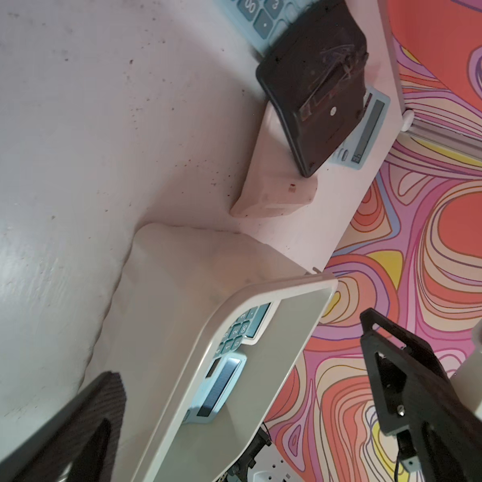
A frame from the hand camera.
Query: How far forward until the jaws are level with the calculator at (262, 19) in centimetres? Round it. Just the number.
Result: 23
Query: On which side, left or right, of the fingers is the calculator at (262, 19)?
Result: left
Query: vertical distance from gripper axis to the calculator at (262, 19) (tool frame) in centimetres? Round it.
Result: up: 14
